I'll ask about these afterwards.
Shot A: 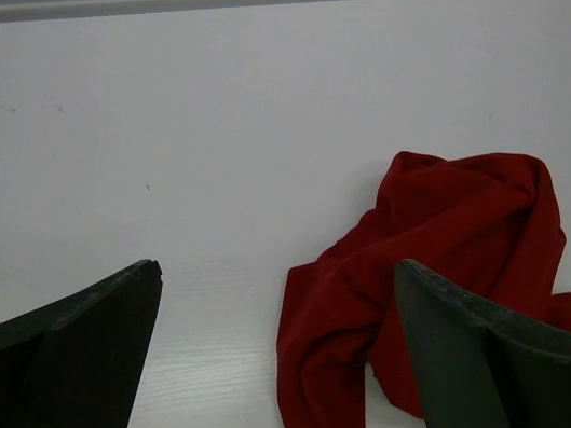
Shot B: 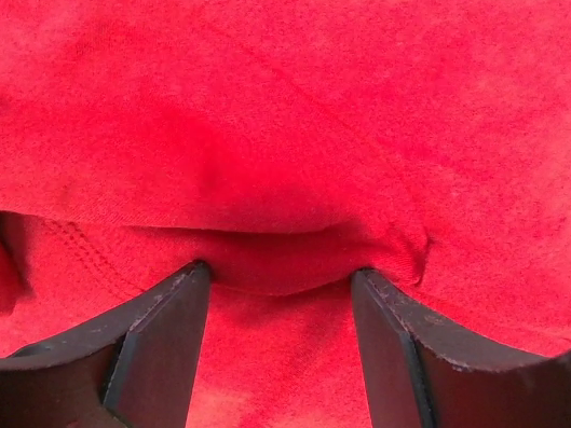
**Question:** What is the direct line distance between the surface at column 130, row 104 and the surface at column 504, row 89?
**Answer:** ~0.111 m.

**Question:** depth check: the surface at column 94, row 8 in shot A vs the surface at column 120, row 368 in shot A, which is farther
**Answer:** The surface at column 94, row 8 in shot A.

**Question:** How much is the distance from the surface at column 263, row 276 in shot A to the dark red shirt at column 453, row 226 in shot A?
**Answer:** ~0.171 m.

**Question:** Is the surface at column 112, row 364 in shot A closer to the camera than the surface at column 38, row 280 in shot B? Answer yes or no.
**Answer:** Yes.

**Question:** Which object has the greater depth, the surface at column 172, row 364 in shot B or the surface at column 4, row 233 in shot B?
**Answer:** The surface at column 4, row 233 in shot B.

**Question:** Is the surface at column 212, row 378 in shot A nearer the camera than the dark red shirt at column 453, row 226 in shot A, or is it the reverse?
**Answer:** The dark red shirt at column 453, row 226 in shot A.

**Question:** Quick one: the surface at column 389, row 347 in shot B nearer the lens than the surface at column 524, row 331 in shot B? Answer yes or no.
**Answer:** Yes.

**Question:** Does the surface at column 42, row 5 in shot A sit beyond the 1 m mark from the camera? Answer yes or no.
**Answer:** No.

